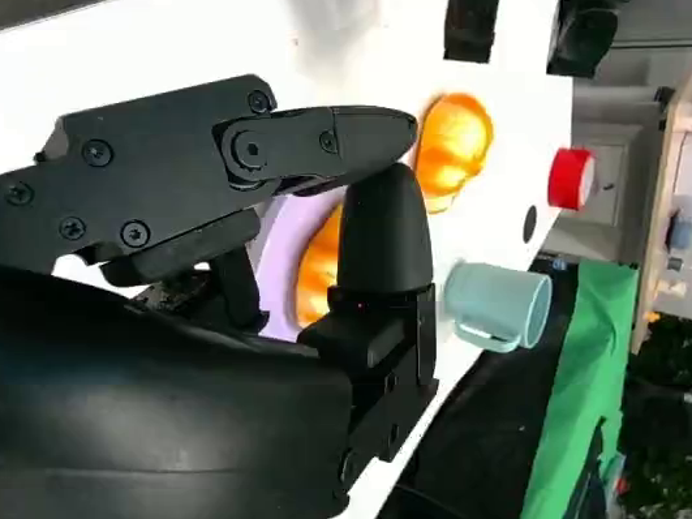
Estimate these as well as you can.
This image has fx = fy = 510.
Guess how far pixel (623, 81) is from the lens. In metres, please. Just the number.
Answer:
2.074
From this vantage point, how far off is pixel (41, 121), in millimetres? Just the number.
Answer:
197
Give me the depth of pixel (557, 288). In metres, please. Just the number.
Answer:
1.156
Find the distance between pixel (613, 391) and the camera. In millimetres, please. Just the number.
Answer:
1191
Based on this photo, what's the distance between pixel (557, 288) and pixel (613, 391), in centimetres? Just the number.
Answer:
29.4
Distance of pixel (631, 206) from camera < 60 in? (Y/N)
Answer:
N
